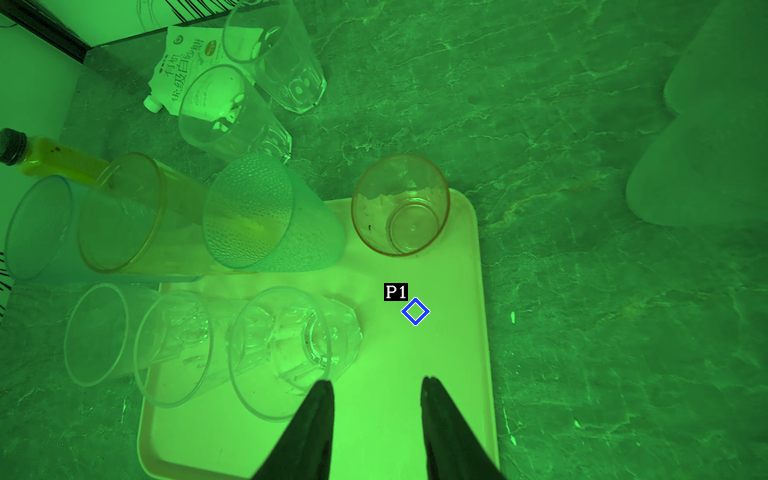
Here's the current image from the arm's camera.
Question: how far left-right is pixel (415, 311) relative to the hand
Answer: About 4.0 centimeters right, I think.

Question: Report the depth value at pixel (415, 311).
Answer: I'd say 25.3 centimeters.

